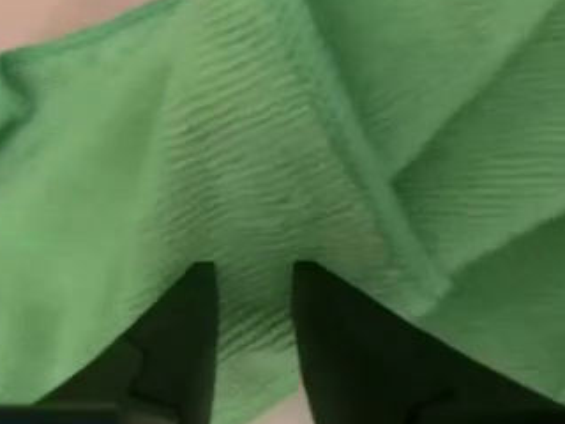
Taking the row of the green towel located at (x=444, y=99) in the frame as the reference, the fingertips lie below it.
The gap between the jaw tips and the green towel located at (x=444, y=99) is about 1.9 inches.
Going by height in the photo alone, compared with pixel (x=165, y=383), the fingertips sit higher.
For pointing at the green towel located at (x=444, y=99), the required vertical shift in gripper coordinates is up.
